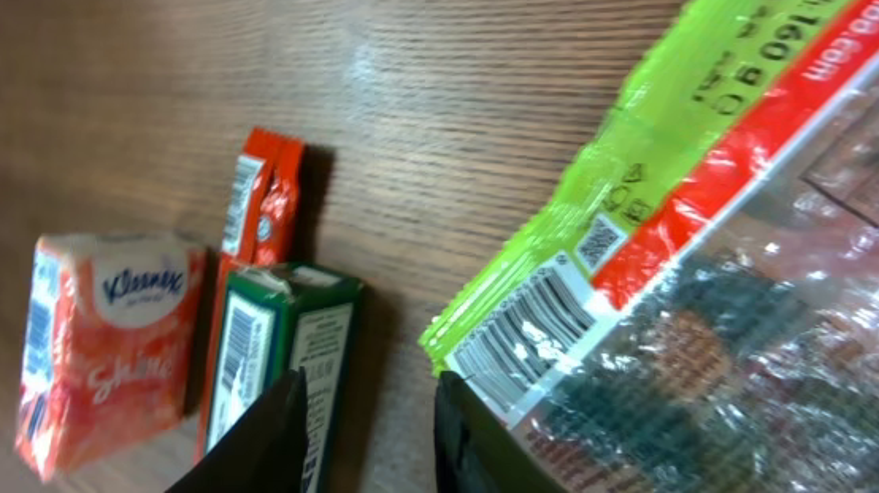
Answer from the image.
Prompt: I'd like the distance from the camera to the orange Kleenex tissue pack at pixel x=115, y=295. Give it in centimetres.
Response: The depth is 15.9 cm.

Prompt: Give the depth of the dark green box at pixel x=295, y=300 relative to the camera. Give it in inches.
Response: It's 5.2 in away.

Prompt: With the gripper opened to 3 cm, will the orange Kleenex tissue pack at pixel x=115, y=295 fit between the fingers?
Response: no

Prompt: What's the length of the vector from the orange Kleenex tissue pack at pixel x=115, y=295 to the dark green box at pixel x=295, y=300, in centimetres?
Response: Around 6.6 cm, point to point.

